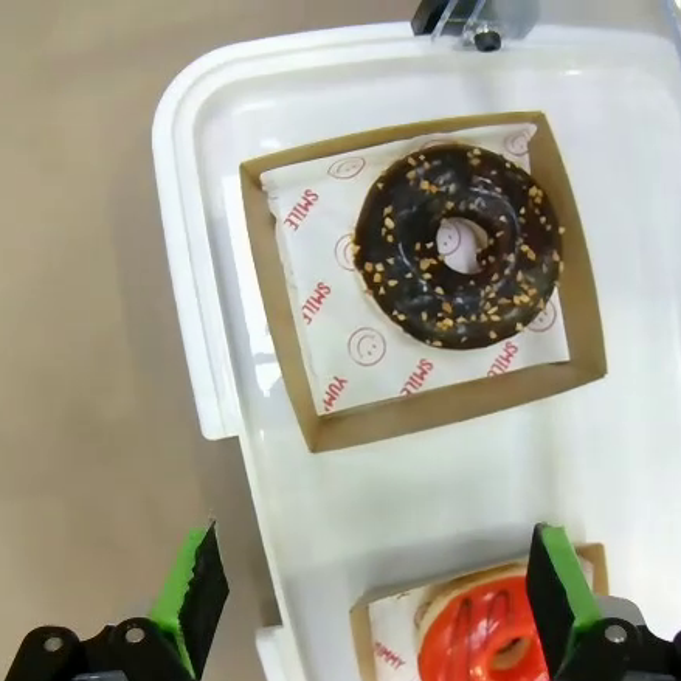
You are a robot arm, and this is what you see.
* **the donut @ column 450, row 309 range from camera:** 9 inches.
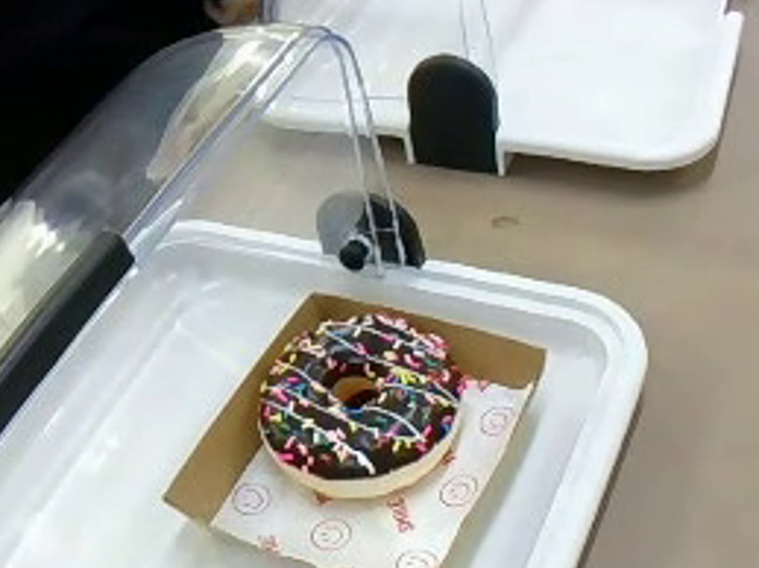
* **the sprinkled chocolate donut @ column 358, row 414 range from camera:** 18 inches.
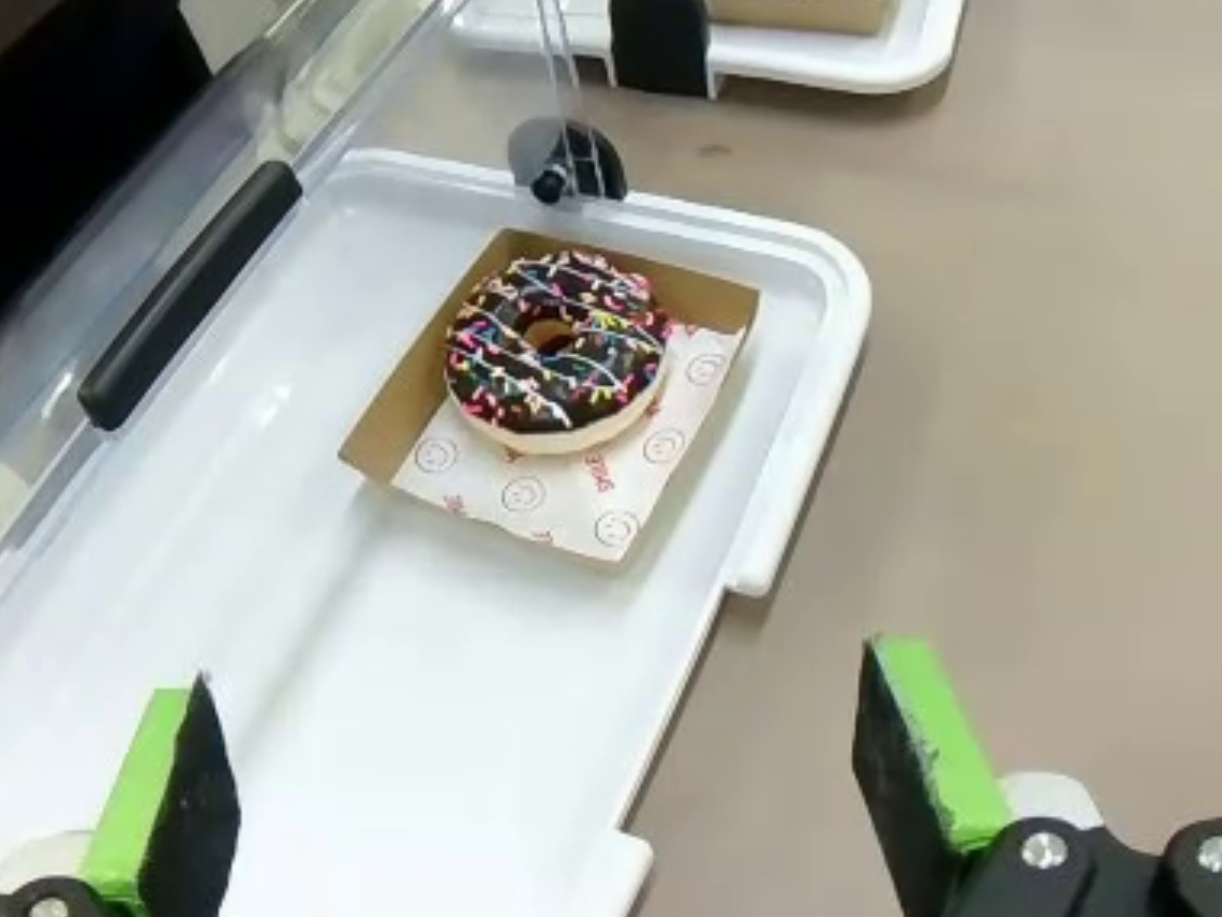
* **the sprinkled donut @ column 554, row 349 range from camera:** 19 inches.
